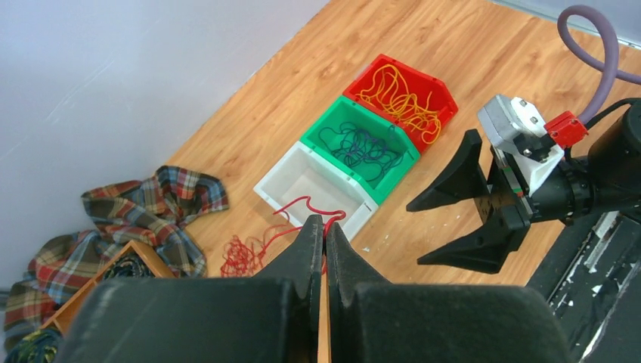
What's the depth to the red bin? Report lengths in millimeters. The z-distance from the camera to the red bin is 626 mm.
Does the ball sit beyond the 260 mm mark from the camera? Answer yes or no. I can't spot any ball.
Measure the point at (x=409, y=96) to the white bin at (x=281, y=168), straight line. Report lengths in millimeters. In the real scene, the point at (x=409, y=96) and the white bin at (x=281, y=168) are separated by 284 mm, point to point.
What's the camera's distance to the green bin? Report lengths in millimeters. From where the picture was taken, the green bin is about 606 mm away.
